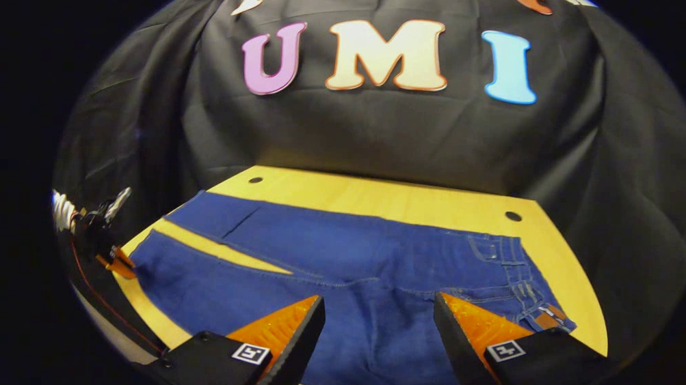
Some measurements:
Operator: does the spot at pixel x=310, y=87 sit closer to the lens than the spot at pixel x=234, y=155 does
(a) No
(b) Yes
Robot: b
Operator: does the spot at pixel x=455, y=319 sit closer to the lens than the spot at pixel x=325, y=107 does
(a) Yes
(b) No
Robot: a
Operator: Estimate the camera's range to the spot at pixel x=336, y=85.
(a) 65 centimetres
(b) 138 centimetres
Robot: a
